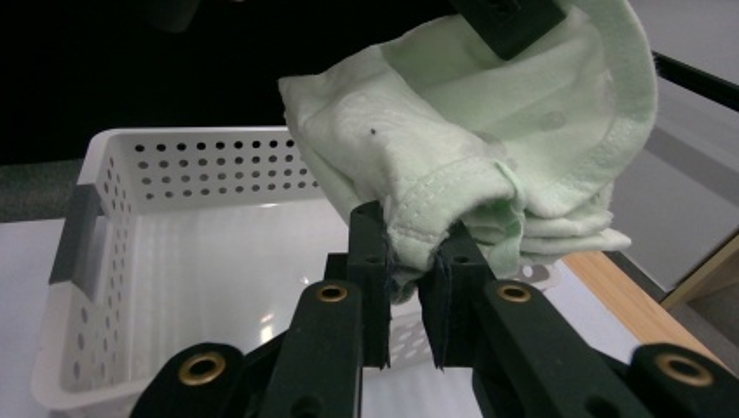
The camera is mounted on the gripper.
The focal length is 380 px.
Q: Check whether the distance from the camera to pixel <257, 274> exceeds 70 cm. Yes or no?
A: No.
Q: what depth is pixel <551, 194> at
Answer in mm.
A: 118 mm.
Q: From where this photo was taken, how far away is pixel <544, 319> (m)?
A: 0.063 m.
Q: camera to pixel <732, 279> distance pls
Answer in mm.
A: 1315 mm.
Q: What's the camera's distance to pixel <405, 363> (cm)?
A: 26.6 cm.
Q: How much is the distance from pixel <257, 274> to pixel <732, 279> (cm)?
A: 170.4 cm.
